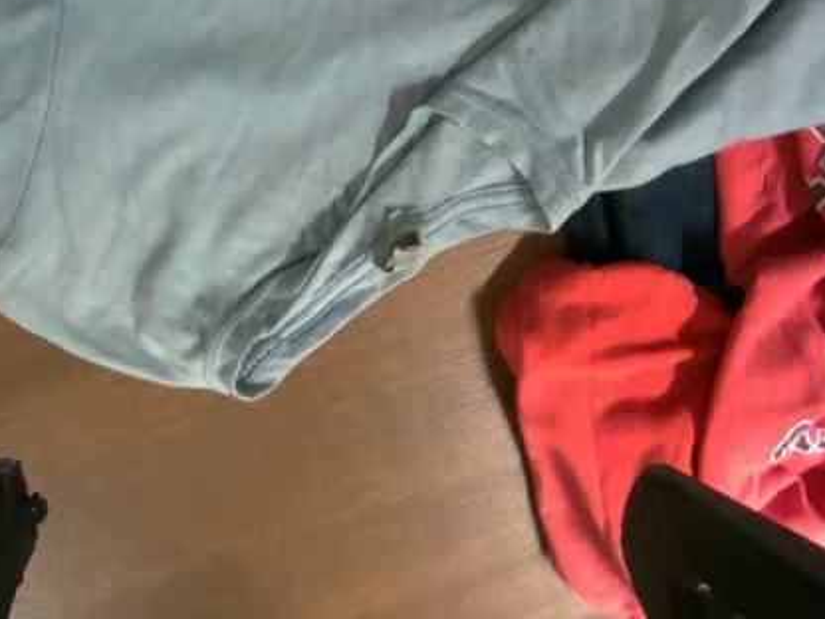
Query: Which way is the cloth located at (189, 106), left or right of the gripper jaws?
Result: Left
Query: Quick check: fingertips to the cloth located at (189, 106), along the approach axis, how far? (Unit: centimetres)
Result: 22.5 cm
